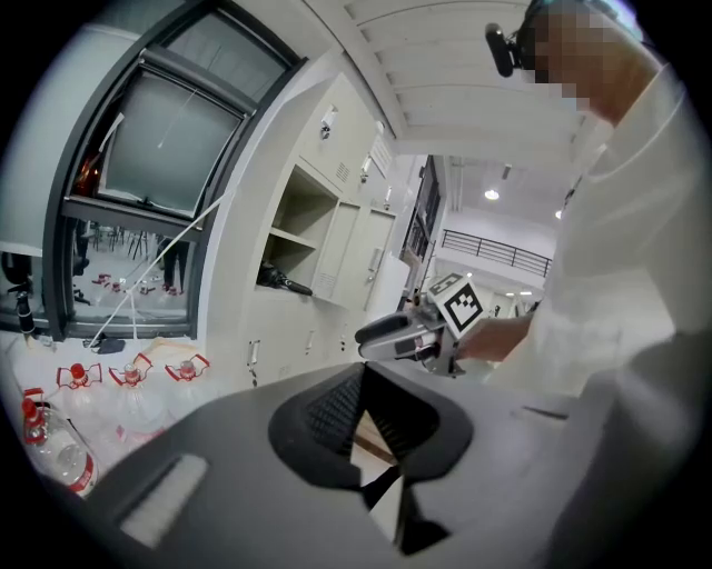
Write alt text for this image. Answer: A person in white holds a marker-tagged device beside a row of pale lockers.
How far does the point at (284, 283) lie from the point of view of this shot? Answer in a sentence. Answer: The camera sees the point at (284, 283) at a depth of 23.5 inches.
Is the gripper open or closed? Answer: Mostly closed, with the tips touching or nearly so
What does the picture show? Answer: A fisheye view past dark gripper jaws shows a person in white holding a device with a black-and-white square marker, near pale lockers, a window and clear bottles with red caps and handles.
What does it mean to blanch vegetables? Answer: Boil briefly, then cool in ice water
